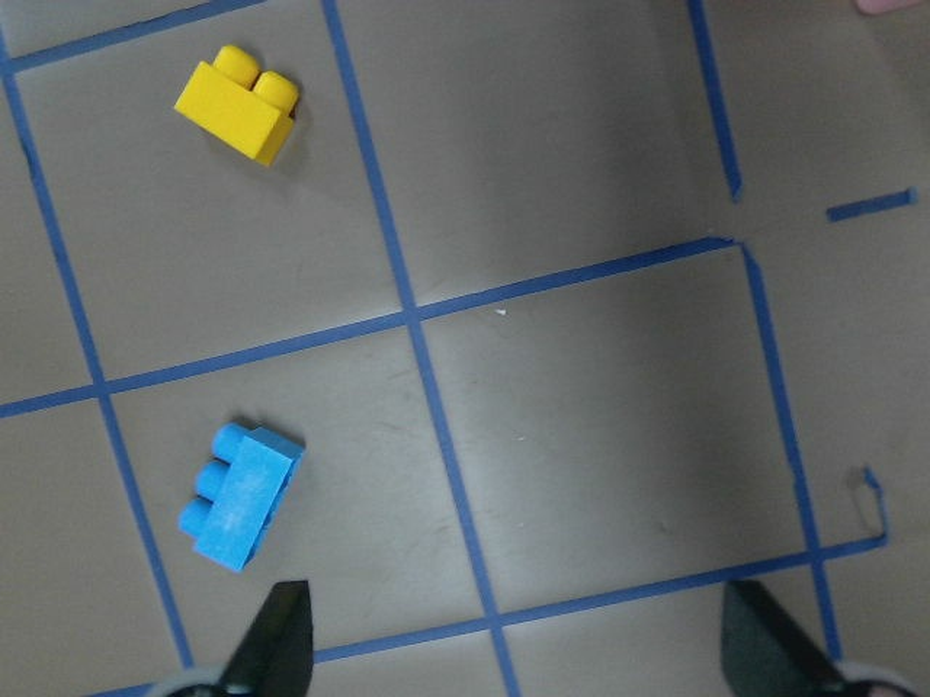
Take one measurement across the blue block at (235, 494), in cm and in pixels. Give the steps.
Real size ≈ 9.8 cm
Opposite edges: (206, 556), (266, 430)
Size in pixels = √((266 - 206)² + (556 - 430)²) = 140 px
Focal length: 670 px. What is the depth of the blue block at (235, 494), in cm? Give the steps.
Depth = focal length · real size / size in pixels = 670 · 9.8 / 140 = 46.9 cm
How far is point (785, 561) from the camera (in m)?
0.488
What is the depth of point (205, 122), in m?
0.445
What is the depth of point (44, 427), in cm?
50.5
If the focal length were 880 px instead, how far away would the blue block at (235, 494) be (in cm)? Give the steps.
Depth = focal length · real size / size in pixels = 880 · 9.8 / 140 = 61.6 cm
